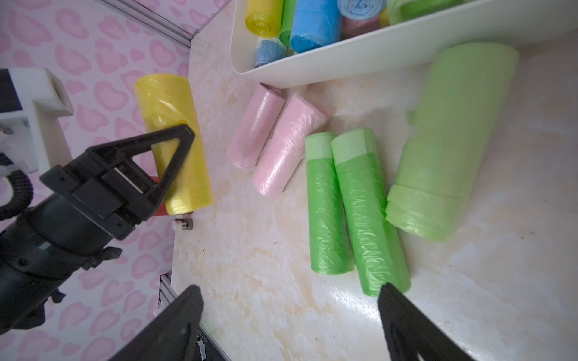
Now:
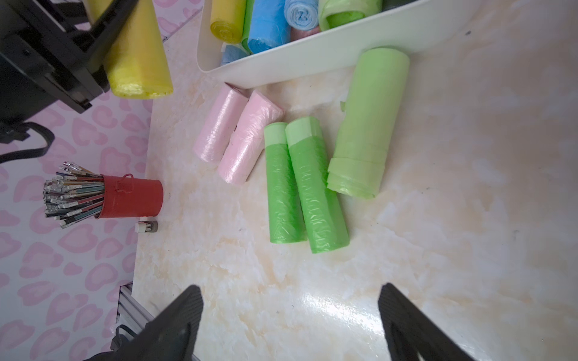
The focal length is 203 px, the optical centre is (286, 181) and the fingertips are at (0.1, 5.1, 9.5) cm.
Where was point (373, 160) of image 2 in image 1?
[455, 193]
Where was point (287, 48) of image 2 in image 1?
[340, 46]
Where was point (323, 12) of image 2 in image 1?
[396, 2]
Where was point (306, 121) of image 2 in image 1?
[359, 136]
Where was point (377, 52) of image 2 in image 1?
[466, 49]
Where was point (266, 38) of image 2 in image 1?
[313, 34]
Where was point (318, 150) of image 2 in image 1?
[374, 170]
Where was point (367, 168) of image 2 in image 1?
[445, 204]
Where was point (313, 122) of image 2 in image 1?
[368, 136]
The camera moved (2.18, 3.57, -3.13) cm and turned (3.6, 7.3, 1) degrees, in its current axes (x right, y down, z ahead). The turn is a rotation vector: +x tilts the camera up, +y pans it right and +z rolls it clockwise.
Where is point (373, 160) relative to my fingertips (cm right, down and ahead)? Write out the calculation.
Same point in image 1: (455, 193)
Lens distortion: small
Corrected for the turn = (455, 193) rotated by (-3.6, -7.3, -1) degrees = (416, 202)
Disparity in x = 416 − 373 = 43 px
Pixels from centre = 416 − 286 = 130 px
Depth = (focal length × move right − pixels from centre × move ahead) / disparity = (203 × 2.18 − 130 × (-3.13)) / 43 = (442.54 − (-406.9)) / 43 = 849.44 / 43 = 19.8 cm
Right of the camera ≈ 8.6 cm
Down from the camera ≈ -1.9 cm
Offset = (right, down, depth) − fingertips = (8.6, -1.9, 19.8) − (0.1, 5.1, 9.5) = (8.5, -7.0, 10.3) cm
Is that point where the fingertips would close? no
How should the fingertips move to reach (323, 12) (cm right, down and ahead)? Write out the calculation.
Same point in image 1: (396, 2)
Lens distortion: small
Corrected for the turn = (396, 2) rotated by (-3.6, -7.3, -1) degrees = (358, 31)
Disparity in x = 358 − 323 = 35 px
Pixels from centre = 358 − 286 = 72 px
Depth = (focal length × move right − pixels from centre × move ahead) / disparity = (203 × 2.18 − 72 × (-3.13)) / 35 = (442.54 − (-225.36)) / 35 = 667.9 / 35 = 19.1 cm
Right of the camera ≈ 3.5 cm
Down from the camera ≈ -14.9 cm
Offset = (right, down, depth) − fingertips = (3.5, -14.9, 19.1) − (0.1, 5.1, 9.5) = (3.4, -20.0, 9.6) cm
Is that point where the fingertips would close? no
